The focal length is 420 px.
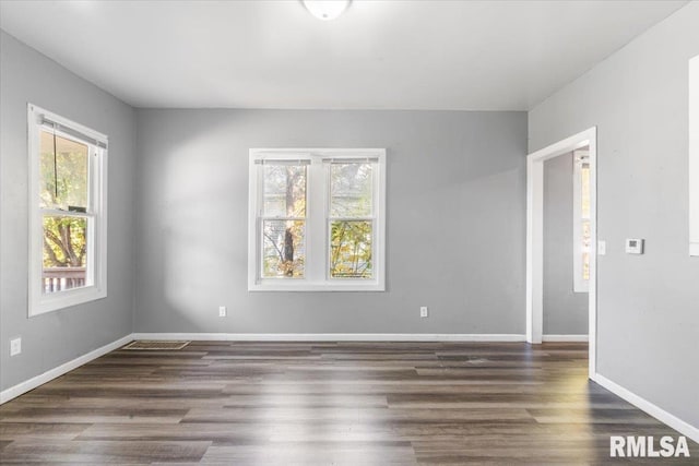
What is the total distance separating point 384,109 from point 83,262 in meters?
3.53

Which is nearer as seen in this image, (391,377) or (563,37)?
(563,37)

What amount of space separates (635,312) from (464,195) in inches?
86.4

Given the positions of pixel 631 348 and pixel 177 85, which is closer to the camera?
pixel 631 348

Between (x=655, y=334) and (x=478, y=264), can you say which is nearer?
(x=655, y=334)

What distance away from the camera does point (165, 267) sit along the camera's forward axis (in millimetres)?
4832

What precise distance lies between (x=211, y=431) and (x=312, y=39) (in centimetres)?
277

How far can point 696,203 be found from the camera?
2521mm

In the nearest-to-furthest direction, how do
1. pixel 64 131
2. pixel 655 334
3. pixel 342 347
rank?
1. pixel 655 334
2. pixel 64 131
3. pixel 342 347

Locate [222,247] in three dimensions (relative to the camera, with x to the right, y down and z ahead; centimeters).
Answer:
(-147, 16, 484)

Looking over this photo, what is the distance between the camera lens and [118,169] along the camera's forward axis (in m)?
4.51

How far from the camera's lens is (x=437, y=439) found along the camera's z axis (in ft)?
8.29

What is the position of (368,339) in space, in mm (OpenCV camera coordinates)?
(220, 1232, 4824)

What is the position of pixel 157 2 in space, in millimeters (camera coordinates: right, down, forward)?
(-1202, -1445, 2629)

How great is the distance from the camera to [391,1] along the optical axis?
258 cm

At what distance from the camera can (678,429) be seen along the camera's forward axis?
2.65 metres

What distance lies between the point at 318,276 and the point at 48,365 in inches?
103

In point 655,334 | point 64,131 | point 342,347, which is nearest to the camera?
point 655,334

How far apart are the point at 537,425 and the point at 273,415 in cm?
175

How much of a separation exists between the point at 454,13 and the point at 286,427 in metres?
2.88

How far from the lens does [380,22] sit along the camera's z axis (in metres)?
2.84

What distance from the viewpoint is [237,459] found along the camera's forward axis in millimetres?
2289

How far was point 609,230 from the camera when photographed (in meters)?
3.36
